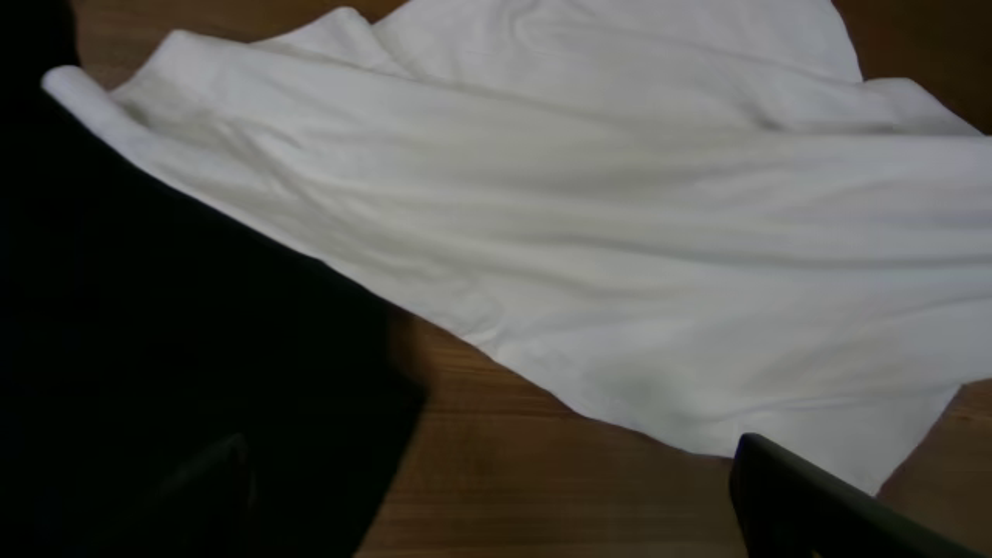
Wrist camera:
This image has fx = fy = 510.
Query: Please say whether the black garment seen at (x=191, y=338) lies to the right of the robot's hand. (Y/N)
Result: N
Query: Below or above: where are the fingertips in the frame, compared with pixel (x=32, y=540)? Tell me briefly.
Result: In the frame, the fingertips are above pixel (x=32, y=540).
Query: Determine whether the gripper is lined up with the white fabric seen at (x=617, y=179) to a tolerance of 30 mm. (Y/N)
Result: N
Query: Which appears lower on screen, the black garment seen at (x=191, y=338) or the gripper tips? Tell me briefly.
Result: In the photo, the gripper tips appear lower than the black garment seen at (x=191, y=338).
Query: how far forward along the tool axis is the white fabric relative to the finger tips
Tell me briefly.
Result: Estimated 222 mm.
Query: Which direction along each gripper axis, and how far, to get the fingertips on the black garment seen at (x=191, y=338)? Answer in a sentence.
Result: You'd move 141 mm to the left, 54 mm down and 125 mm forward.
